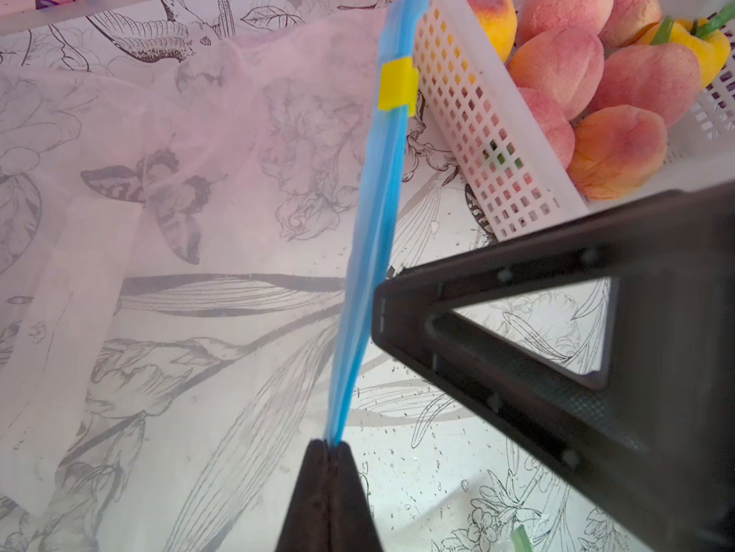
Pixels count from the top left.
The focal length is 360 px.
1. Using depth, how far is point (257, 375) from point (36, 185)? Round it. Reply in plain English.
I get 7 inches.
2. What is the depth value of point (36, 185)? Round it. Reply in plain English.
8 inches.
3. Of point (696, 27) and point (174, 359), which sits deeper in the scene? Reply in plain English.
Point (696, 27) lies farther out.
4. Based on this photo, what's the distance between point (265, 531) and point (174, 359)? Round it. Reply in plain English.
Just about 4 inches.
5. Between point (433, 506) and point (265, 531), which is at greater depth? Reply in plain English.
That would be point (433, 506).
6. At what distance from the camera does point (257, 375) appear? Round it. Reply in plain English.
I'd say 9 inches.
